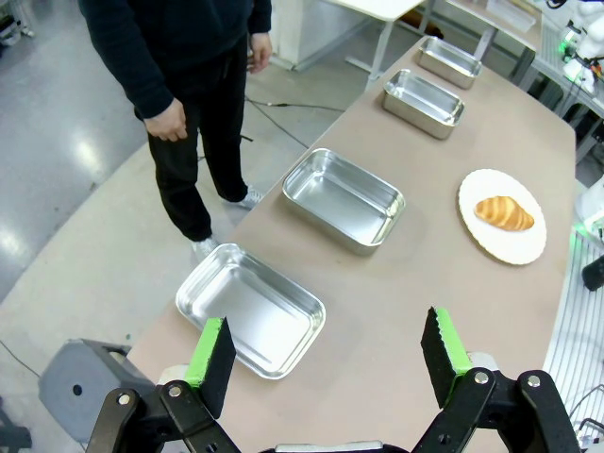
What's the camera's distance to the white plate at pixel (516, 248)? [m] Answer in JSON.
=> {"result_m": 0.578}
